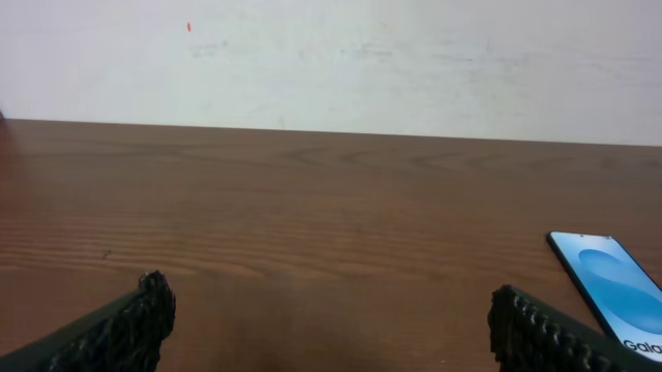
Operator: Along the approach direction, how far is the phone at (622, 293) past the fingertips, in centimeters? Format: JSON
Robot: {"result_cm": 16.3}
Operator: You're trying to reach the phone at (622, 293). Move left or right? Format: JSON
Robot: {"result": "right"}
